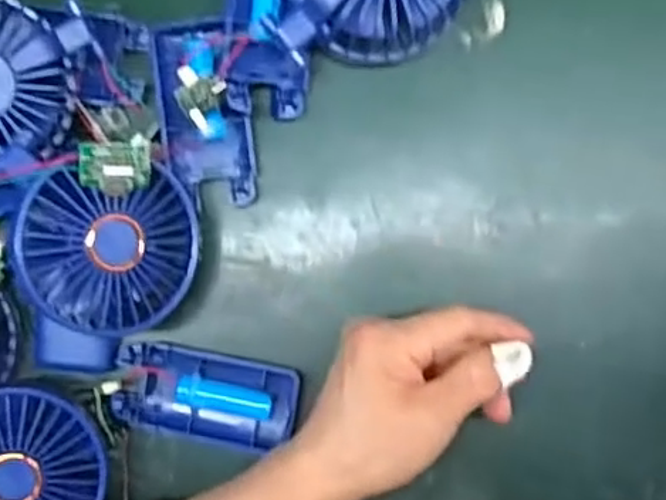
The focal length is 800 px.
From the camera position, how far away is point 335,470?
34.2cm

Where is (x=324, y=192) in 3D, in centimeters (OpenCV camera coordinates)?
(-0.6, -2.9, 40.9)

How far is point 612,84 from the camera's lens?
0.40 m

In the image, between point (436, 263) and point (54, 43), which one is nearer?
point (54, 43)

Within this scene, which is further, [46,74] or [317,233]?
[317,233]

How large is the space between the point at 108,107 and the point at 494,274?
215 millimetres

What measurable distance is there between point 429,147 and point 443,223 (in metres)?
0.04

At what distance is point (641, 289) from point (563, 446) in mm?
86

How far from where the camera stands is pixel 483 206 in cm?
40.7

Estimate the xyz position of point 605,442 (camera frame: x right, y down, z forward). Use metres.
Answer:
(0.132, 0.095, 0.403)

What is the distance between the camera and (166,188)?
0.38m

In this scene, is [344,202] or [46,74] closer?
[46,74]

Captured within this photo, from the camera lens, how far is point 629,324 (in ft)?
1.33

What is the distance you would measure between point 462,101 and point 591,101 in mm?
60

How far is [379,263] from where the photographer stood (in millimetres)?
411

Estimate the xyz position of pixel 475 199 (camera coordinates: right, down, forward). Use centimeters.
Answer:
(6.9, -2.4, 40.7)

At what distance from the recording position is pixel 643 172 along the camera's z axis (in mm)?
404

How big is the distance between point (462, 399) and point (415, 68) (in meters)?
0.17

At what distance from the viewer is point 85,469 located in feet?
1.25

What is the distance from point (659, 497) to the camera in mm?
403
